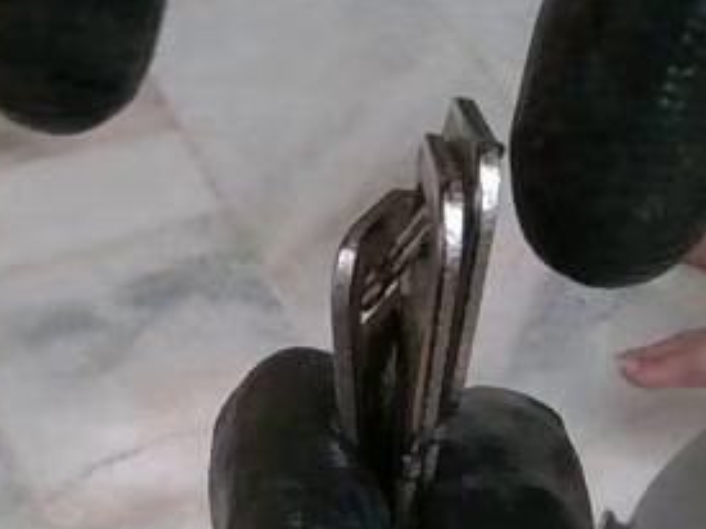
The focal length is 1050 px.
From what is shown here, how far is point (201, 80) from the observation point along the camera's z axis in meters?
1.128

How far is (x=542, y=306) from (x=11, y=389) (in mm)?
505

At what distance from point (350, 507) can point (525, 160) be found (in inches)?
1.12

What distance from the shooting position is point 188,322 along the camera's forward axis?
97.7cm

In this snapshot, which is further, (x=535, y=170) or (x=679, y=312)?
(x=679, y=312)

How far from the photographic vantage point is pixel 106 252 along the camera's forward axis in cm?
101.2

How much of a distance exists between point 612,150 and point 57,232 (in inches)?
39.26

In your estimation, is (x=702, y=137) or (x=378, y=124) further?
(x=378, y=124)

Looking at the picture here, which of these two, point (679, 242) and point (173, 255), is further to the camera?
point (173, 255)

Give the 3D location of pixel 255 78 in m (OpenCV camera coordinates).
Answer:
(-0.106, -0.195, 1.130)

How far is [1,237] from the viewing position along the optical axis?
1.018 metres

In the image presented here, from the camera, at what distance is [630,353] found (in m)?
0.921

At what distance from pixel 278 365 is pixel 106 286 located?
0.927 m

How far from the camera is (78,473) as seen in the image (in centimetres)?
89.4

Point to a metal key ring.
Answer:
(414, 301)

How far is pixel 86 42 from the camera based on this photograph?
0.262ft

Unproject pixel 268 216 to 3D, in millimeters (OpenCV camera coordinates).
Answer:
(-86, -45, 1040)

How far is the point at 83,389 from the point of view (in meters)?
0.936
